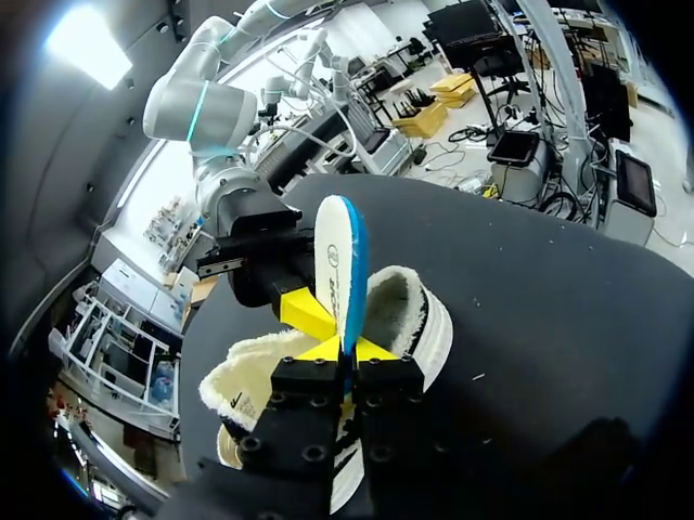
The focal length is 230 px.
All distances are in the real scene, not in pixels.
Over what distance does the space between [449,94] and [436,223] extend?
8.424ft

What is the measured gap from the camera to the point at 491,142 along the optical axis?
4.227ft

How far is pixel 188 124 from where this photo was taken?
195mm

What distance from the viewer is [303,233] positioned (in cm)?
20.0

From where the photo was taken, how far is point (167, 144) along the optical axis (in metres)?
3.052

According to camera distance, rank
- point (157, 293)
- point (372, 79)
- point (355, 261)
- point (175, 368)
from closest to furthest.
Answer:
point (355, 261) < point (372, 79) < point (175, 368) < point (157, 293)

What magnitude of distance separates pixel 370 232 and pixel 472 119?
2128 millimetres

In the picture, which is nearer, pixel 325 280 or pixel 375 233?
pixel 325 280

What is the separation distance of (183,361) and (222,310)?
0.849 ft

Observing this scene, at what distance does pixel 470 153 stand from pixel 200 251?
454.5 centimetres

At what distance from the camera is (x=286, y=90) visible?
107.3 centimetres

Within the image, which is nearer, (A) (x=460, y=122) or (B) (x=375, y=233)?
(B) (x=375, y=233)

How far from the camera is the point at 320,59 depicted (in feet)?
3.768

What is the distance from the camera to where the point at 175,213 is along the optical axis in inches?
142.74

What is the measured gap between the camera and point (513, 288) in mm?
133

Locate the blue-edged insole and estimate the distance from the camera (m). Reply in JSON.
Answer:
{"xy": [342, 261], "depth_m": 0.105}

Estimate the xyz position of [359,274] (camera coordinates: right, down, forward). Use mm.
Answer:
(4, 9, 99)

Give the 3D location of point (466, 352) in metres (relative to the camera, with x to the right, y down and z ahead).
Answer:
(0.080, 0.067, 0.132)
